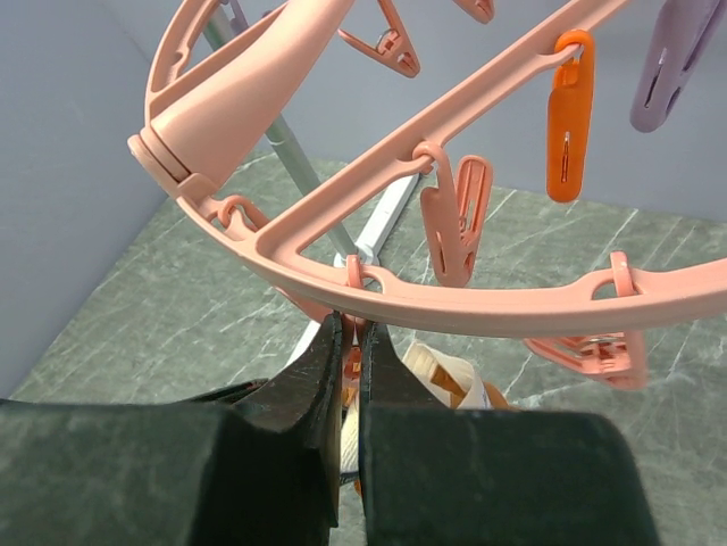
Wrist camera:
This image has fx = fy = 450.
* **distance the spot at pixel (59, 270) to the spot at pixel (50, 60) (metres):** 0.33
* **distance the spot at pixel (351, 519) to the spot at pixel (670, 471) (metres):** 0.45
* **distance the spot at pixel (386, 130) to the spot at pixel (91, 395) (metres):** 0.59
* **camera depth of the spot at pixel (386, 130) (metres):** 0.65
